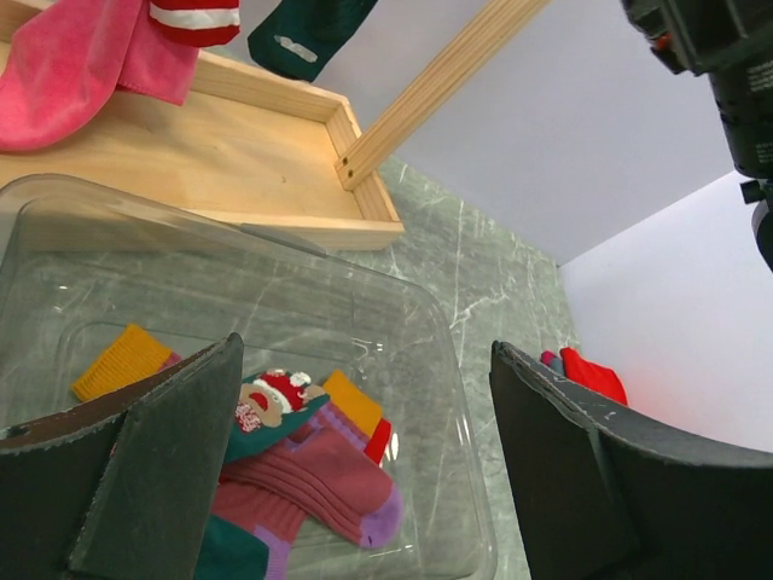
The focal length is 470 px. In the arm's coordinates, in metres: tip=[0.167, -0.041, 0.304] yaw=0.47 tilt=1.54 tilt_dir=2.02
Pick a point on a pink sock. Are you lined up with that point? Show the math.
Pink sock: at (81, 48)
Where the gripper would land, going straight down: (99, 507)
Offset right in the picture ≈ -0.154 m
Offset up in the picture ≈ 0.326 m
Picture right, in the arm's axes = (cos(yaw), sin(yaw)) = (cos(0.47), sin(0.47)) = (0.892, 0.453)
Picture up, in the arm's axes = (-sin(yaw), cos(yaw)) = (-0.453, 0.892)
Move = offset right × picture right + offset up × picture up = -0.154 × (0.892, 0.453) + 0.326 × (-0.453, 0.892) = (-0.285, 0.221) m
Target = tip + move = (0.167, -0.041) + (-0.285, 0.221) = (-0.118, 0.180) m
Distance to move = √((-0.285)² + 0.221²) = 0.361 m
Lined up (within 0.02 m)? 0.361 ≥ 0.02, so no
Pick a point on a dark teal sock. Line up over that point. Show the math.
Dark teal sock: at (294, 42)
Where the gripper would land, going straight down: (99, 507)
Offset right in the picture ≈ -0.007 m, ignoring height (the point only appears right of the landing spot because of the viewpoint)
Offset up in the picture ≈ 0.410 m
Picture right, in the arm's axes = (cos(yaw), sin(yaw)) = (cos(0.47), sin(0.47)) = (0.892, 0.453)
Picture up, in the arm's axes = (-sin(yaw), cos(yaw)) = (-0.453, 0.892)
Move = offset right × picture right + offset up × picture up = -0.007 × (0.892, 0.453) + 0.410 × (-0.453, 0.892) = (-0.192, 0.363) m
Target = tip + move = (0.167, -0.041) + (-0.192, 0.363) = (-0.025, 0.322) m
Distance to move = √((-0.192)² + 0.363²) = 0.411 m
Lined up before moving (within 0.02 m)? 0.411 ≥ 0.02, so no
